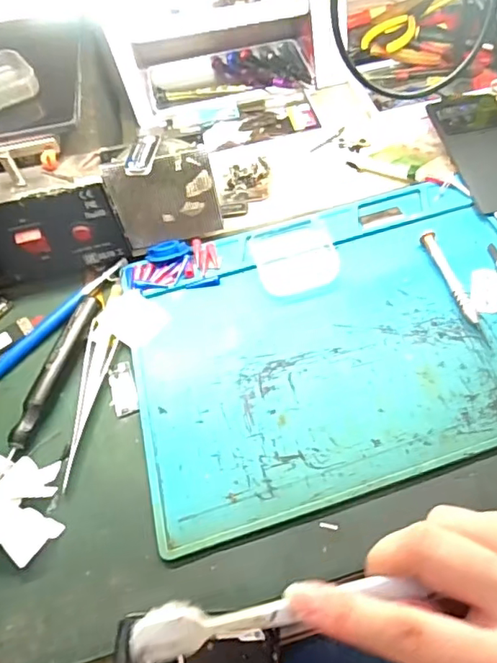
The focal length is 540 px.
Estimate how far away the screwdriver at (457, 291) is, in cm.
41.0
